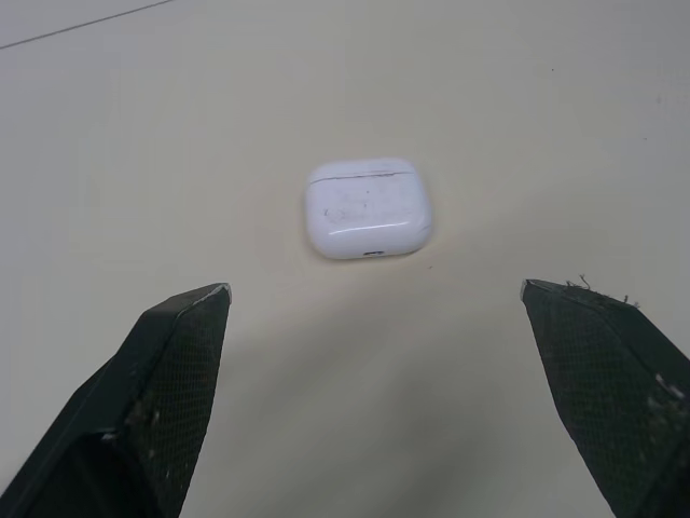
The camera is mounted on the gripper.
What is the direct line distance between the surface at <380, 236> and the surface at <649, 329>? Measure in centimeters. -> About 10.1 centimeters.
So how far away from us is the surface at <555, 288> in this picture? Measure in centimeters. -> About 8.9 centimeters.
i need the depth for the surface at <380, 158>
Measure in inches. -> About 7.8 inches.
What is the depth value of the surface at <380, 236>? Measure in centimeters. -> About 16.1 centimeters.
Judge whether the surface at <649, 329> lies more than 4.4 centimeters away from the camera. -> Yes.
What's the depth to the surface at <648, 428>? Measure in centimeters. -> About 6.1 centimeters.
